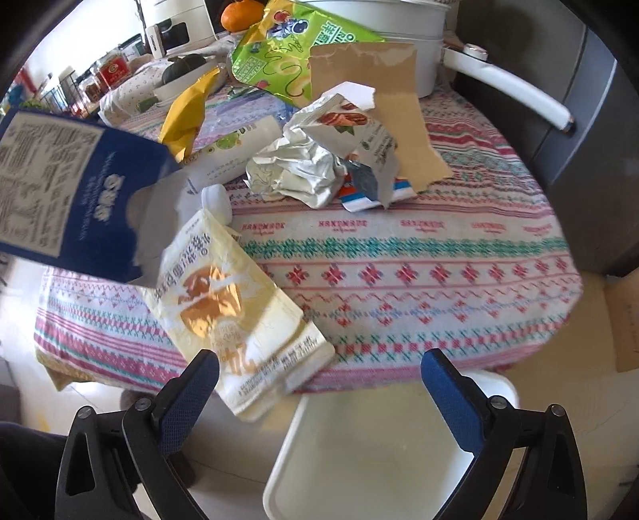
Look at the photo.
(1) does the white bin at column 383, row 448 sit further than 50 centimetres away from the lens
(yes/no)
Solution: no
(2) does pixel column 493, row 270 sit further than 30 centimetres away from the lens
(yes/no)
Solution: no
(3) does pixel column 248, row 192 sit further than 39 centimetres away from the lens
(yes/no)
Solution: no
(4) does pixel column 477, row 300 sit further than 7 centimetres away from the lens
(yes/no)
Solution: yes
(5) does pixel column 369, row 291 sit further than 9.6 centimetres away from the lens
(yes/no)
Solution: yes
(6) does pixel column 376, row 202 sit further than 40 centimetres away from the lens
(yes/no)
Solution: no
